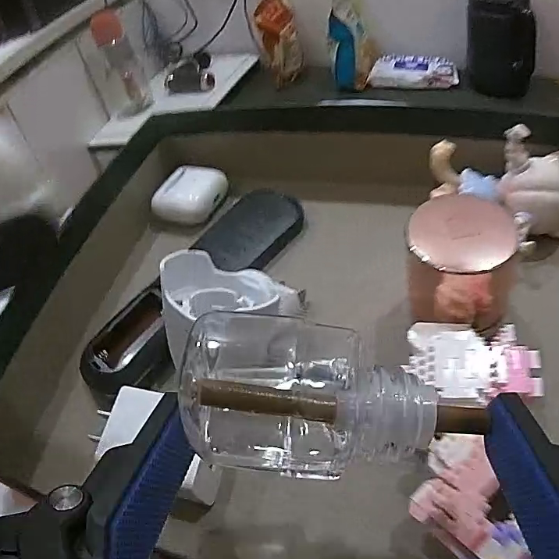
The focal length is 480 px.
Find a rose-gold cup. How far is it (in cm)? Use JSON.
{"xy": [461, 240], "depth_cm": 18.0}
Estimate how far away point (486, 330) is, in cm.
19.9
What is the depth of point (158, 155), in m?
0.295
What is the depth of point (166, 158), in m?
0.299
